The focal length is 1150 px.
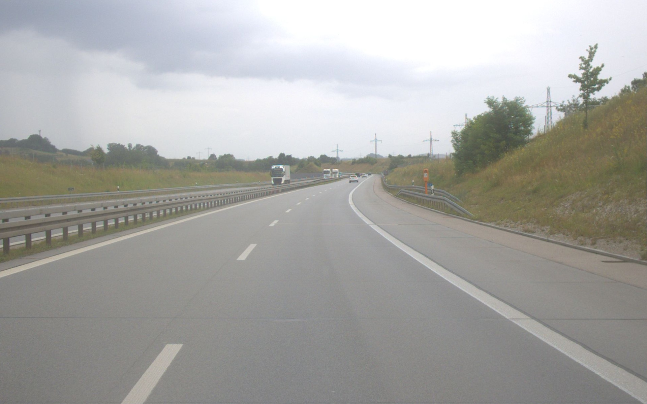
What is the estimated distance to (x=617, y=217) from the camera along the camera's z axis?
31229 mm

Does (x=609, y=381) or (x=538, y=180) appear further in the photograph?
(x=538, y=180)

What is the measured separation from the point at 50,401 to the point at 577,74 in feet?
194

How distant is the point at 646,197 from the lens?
105 ft

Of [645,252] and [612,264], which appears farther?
[645,252]

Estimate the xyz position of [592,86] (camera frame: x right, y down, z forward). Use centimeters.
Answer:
(1495, -612, 6356)

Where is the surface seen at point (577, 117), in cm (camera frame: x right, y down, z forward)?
(1752, -546, 7911)

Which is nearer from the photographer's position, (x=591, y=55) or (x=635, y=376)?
(x=635, y=376)

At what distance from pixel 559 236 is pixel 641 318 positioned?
17.7 metres

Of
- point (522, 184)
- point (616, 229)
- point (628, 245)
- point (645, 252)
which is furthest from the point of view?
point (522, 184)

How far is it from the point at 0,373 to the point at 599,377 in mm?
4769

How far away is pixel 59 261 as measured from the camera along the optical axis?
70.9 ft

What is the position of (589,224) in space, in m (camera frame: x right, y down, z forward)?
(7.43, 0.73, 31.96)

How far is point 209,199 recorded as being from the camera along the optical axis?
60442 millimetres

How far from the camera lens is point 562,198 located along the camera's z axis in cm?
4256

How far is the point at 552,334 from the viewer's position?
1172 centimetres

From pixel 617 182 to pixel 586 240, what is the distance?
10.0 meters

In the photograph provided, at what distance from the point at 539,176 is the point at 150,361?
48.5 meters

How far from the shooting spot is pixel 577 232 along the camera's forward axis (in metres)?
31.1

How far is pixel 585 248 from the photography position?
27.0 metres

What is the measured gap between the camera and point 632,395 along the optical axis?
8405 mm

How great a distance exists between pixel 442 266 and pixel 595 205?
1604 cm

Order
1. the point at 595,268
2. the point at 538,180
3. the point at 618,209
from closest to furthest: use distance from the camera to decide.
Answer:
the point at 595,268 → the point at 618,209 → the point at 538,180
